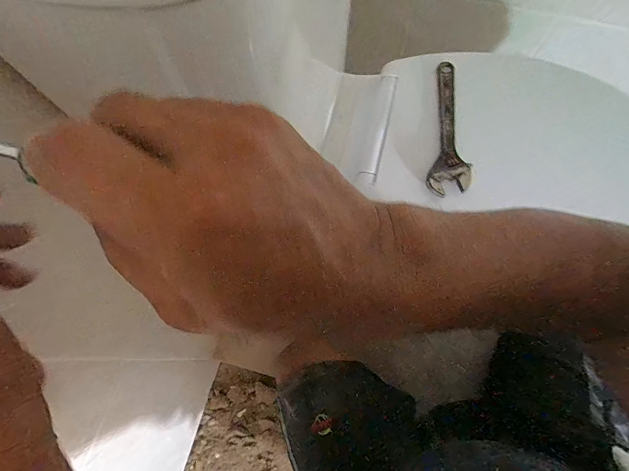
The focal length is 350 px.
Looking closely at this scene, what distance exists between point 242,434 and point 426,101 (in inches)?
29.87

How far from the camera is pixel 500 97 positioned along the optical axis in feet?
2.32

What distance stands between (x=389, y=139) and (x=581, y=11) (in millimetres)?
365

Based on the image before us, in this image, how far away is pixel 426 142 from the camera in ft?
1.42

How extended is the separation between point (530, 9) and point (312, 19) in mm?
519

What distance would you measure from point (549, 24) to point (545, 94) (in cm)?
12.3

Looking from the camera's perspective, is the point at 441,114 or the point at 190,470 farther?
the point at 190,470

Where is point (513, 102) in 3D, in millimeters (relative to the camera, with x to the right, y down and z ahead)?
(390, -261, 687)

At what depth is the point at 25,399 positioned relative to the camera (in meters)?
0.20

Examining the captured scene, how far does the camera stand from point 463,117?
2.907 feet

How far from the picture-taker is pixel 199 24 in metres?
0.21

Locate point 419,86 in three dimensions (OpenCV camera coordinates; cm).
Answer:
(13.7, -19.5, 45.7)

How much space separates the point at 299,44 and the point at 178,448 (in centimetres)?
80.8

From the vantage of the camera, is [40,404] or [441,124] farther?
[441,124]

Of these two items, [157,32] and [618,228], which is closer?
[157,32]

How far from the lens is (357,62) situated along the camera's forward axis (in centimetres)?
83.7

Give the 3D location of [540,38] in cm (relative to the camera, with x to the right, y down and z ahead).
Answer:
(40.8, -35.6, 63.3)

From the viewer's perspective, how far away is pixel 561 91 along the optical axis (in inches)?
22.14

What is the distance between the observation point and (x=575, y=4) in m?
0.52

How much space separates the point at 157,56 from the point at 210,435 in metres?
0.80

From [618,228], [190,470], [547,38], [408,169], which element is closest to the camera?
[618,228]

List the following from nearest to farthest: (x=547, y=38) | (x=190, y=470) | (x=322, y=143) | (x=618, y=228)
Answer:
(x=618, y=228)
(x=322, y=143)
(x=547, y=38)
(x=190, y=470)

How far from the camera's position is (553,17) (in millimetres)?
590
